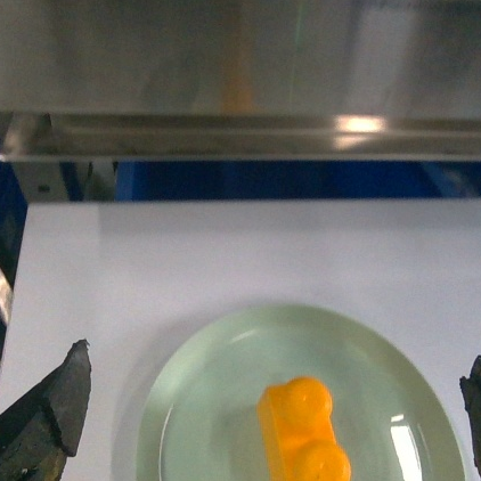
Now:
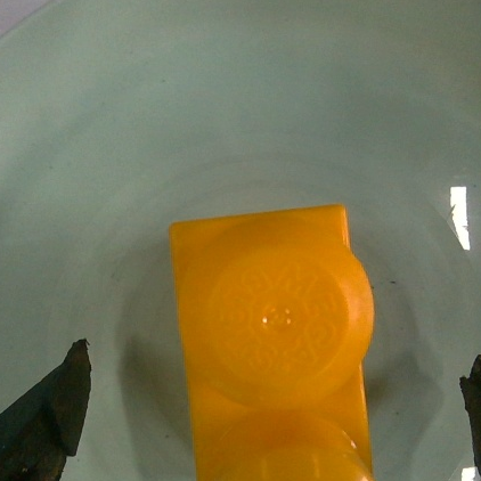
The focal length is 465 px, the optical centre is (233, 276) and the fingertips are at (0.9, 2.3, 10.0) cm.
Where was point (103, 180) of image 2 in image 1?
[226, 379]
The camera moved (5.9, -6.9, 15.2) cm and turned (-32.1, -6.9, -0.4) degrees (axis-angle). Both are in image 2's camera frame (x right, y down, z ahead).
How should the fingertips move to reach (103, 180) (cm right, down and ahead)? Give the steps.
Match in image 1: (226, 379)
Lens distortion: small
Corrected for the turn = (226, 379) rotated by (32.1, 6.9, 0.4) degrees = (285, 110)
Shift in x = 285 - 103 = 182 px
Pixels from centre = 285 - 233 = 52 px
Depth = (focal length * move right - pixels from centre * move ahead) / shift = (465 * 5.9 - 52 * 15.2) / 182 = (2743.5 - 790.4) / 182 = 1953.1 / 182 = 10.7 cm
Right of the camera = (x - centre x) * depth / focal length = (103 - 233) * 10.7 / 465 = -3.0 cm
Down from the camera = (y - centre y) * depth / focal length = (180 - 276) * 10.7 / 465 = -2.2 cm
From the fingertips = (right, down, depth) - fingertips = (-3.0, -2.2, 10.7) - (0.9, 2.3, 10.0) = (-3.9, -4.5, 0.7) cm
Between the fingers? no
